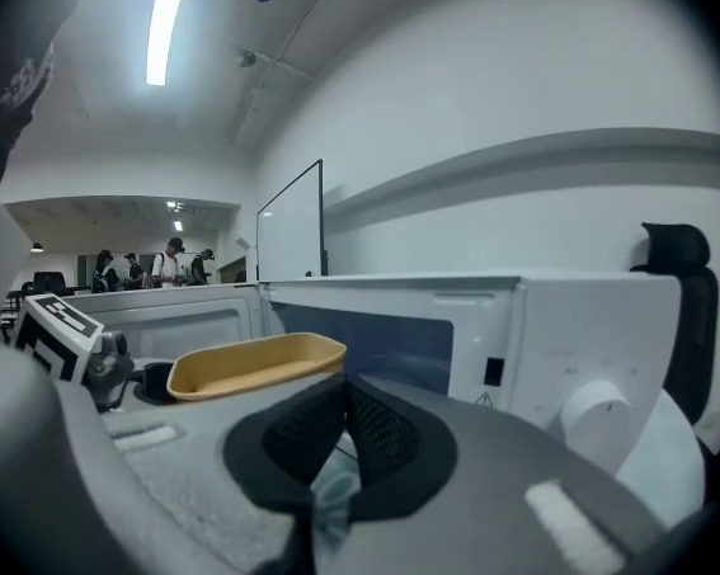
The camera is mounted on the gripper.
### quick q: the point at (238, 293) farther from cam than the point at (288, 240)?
No

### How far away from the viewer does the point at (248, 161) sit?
2327 mm

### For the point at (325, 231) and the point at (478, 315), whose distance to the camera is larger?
The point at (325, 231)

